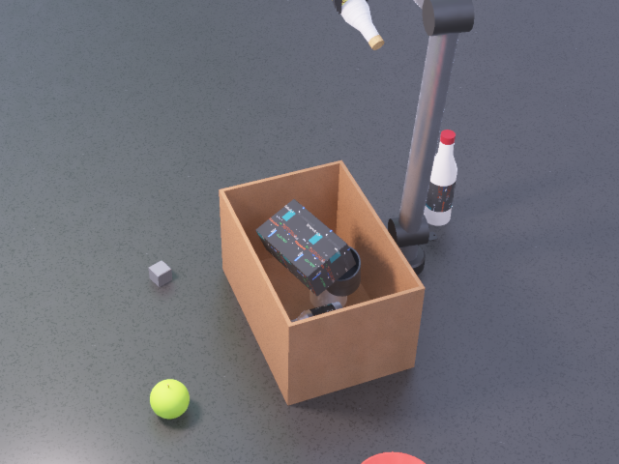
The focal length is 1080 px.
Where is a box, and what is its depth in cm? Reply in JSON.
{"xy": [306, 246], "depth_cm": 199.8}
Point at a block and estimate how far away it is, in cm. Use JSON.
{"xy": [160, 274], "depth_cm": 219.9}
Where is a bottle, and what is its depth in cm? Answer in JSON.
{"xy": [442, 182], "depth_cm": 228.5}
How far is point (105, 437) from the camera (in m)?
1.947
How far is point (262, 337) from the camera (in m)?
2.066
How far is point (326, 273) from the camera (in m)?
1.984
